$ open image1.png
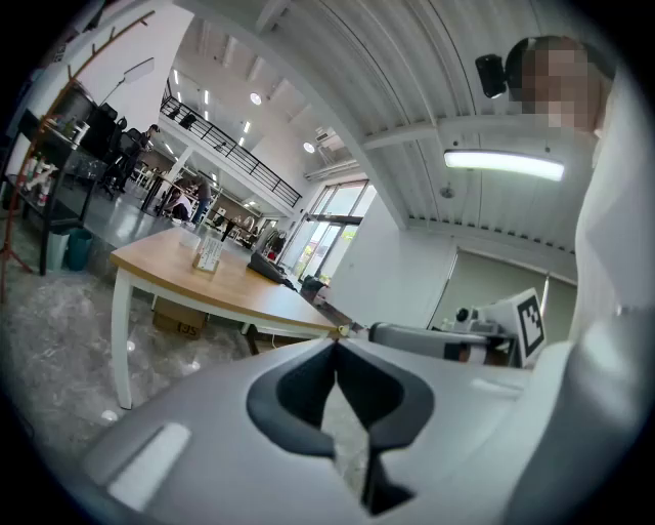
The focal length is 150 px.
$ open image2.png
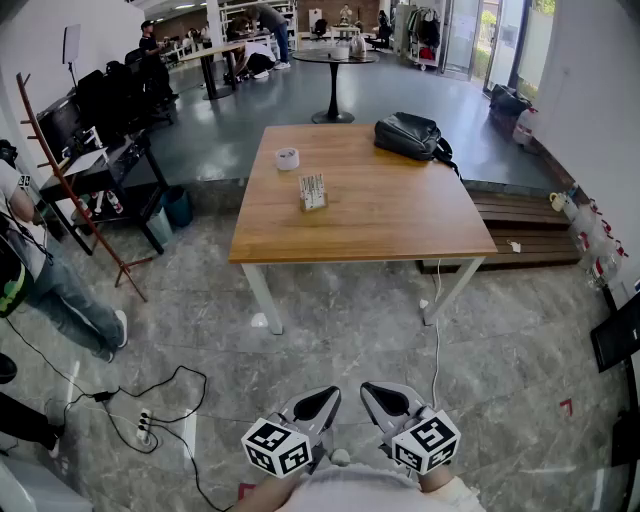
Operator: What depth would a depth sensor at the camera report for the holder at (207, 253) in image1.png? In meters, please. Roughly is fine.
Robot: About 0.6 m.
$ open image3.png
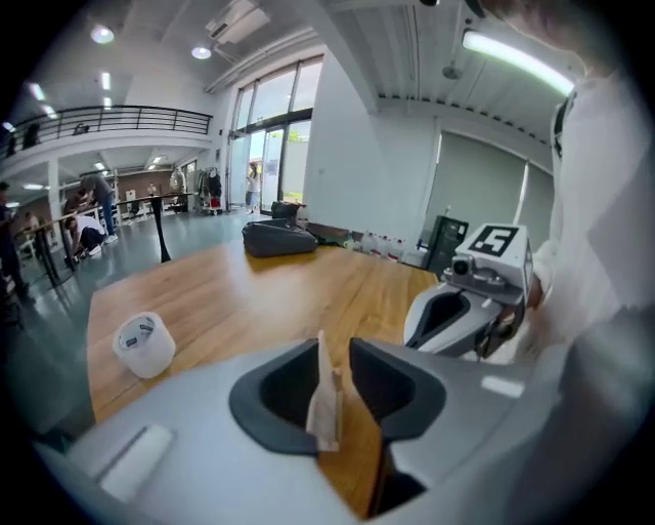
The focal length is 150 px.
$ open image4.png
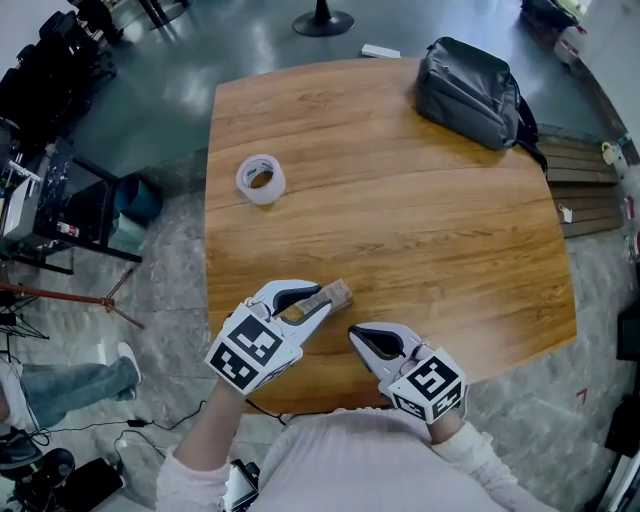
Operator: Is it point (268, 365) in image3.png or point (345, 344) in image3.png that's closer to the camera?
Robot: Point (268, 365) in image3.png.
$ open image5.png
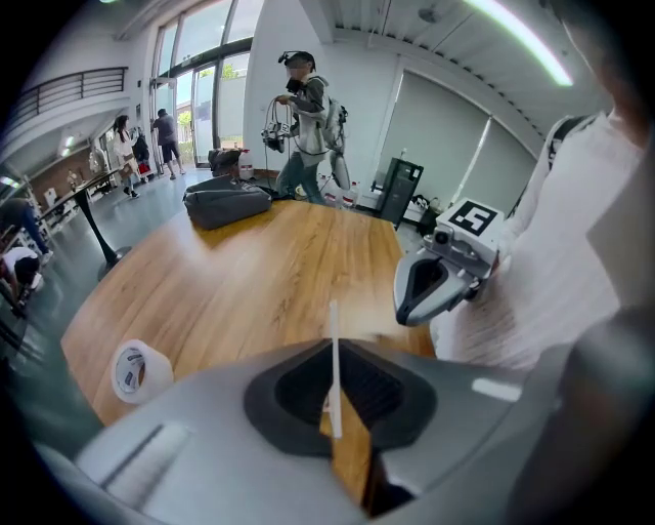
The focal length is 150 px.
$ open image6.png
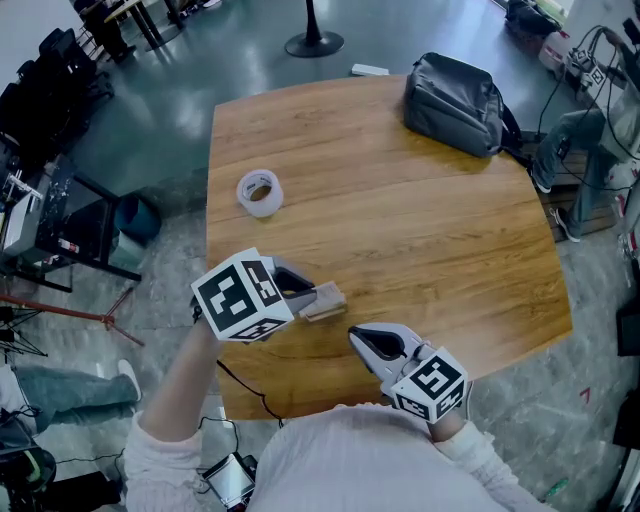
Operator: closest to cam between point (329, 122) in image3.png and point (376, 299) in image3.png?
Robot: Point (376, 299) in image3.png.
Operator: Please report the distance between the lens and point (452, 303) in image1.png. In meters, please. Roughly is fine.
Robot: About 2.1 m.
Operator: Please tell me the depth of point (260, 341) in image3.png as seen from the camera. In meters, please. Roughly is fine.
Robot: About 0.3 m.
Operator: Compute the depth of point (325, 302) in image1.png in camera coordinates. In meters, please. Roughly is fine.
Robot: About 3.5 m.
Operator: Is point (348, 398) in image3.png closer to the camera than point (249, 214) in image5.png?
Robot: Yep.
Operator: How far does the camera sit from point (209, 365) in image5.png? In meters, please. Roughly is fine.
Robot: About 0.2 m.
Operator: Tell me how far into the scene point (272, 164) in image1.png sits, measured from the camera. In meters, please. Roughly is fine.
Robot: About 5.2 m.
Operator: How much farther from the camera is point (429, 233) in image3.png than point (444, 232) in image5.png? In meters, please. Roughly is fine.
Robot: 2.1 m.
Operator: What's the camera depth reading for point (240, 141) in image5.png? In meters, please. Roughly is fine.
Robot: About 2.3 m.
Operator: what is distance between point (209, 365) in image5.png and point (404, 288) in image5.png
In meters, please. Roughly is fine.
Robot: About 0.3 m.
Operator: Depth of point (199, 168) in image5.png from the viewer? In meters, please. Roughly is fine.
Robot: About 2.6 m.
